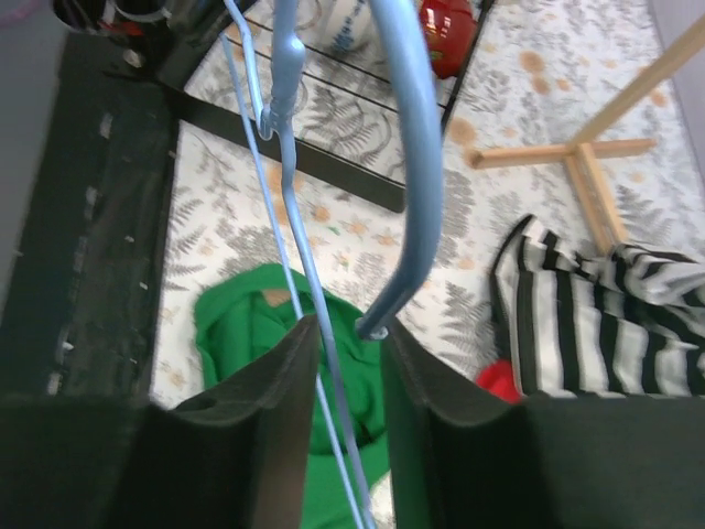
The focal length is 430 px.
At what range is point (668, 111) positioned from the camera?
0.65m

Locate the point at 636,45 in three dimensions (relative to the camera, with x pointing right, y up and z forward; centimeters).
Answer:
(44.8, 35.4, 67.7)

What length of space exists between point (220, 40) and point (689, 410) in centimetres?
57.9

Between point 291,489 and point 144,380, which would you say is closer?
point 291,489

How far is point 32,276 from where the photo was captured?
39.8 centimetres

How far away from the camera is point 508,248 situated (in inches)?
19.98

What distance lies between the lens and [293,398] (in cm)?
8.8

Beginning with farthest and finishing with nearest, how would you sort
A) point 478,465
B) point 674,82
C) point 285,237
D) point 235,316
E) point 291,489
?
1. point 674,82
2. point 285,237
3. point 235,316
4. point 291,489
5. point 478,465

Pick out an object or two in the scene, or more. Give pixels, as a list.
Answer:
- hook (413, 132)

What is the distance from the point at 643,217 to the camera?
0.57 metres

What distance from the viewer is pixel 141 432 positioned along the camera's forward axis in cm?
3.3

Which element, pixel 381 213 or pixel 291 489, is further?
pixel 381 213

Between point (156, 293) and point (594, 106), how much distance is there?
2.062 feet

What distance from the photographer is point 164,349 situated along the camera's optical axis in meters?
0.40

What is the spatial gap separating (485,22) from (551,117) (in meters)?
0.17

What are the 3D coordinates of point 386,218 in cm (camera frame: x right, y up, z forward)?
(3.8, 5.7, 49.2)

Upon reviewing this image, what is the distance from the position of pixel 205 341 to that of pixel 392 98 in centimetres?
35.0

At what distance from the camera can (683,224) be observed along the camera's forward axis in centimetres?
58.3
